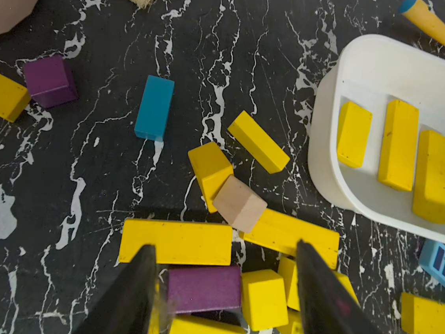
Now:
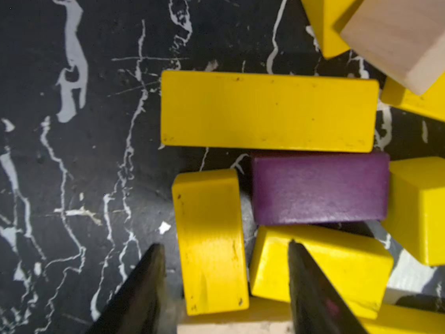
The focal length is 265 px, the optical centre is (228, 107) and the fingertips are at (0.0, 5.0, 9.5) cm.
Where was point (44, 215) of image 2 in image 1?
[26, 318]
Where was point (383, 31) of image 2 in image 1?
[225, 204]
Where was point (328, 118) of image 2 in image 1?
[207, 245]
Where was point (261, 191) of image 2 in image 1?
[172, 292]
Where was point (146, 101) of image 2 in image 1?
[111, 235]
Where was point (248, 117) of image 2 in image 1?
[167, 245]
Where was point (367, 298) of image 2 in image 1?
out of view
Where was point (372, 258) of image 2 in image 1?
out of view
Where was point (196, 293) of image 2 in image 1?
out of view
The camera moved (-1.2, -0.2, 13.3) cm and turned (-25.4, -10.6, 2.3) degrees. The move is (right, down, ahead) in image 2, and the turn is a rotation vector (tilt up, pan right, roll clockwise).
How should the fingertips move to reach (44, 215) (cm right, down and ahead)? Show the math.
Same point in image 1: (26, 318)
Lens distortion: small
Corrected for the turn = (26, 318) rotated by (25.4, 10.6, -2.3) degrees = (128, 163)
Shift in x = 128 - 44 = 84 px
Pixels from centre = 128 - 228 = -100 px
Depth = (focal length * move right - pixels from centre * move ahead) / shift = (265 * (-1.2) - (-100) * 13.3) / 84 = (-318 - (-1330)) / 84 = 1012 / 84 = 12.0 cm
Right of the camera ~ -8.3 cm
Down from the camera ~ 4.6 cm
From the fingertips = (right, down, depth) - fingertips = (-8.3, 4.6, 12.0) - (0.0, 5.0, 9.5) = (-8.3, -0.4, 2.5) cm
Would closing now pinch that exact spot? no
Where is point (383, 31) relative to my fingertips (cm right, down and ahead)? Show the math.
Same point in image 1: (225, 204)
Lens distortion: small
Corrected for the turn = (225, 204) rotated by (25.4, 10.6, -2.3) degrees = (275, 82)
Shift in x = 275 - 383 = -108 px
Pixels from centre = 275 - 228 = 47 px
Depth = (focal length * move right - pixels from centre * move ahead) / shift = (265 * (-1.2) - 47 * 13.3) / (-108) = (-318 - 625.1) / (-108) = -943.1 / (-108) = 8.7 cm
Right of the camera = (x - centre x) * depth / focal length = (383 - 228) * 8.7 / 265 = 5.1 cm
Down from the camera = (y - centre y) * depth / focal length = (31 - 107) * 8.7 / 265 = -2.5 cm
From the fingertips = (right, down, depth) - fingertips = (5.1, -2.5, 8.7) - (0.0, 5.0, 9.5) = (5.1, -7.5, -0.8) cm
Would closing now pinch that exact spot? no
